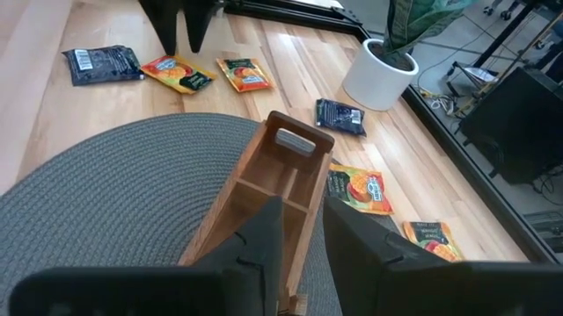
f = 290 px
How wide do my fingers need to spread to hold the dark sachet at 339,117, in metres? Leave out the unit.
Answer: 0.068
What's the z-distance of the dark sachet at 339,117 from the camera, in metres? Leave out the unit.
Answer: 0.407
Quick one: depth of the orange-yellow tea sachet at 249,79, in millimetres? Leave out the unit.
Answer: 404
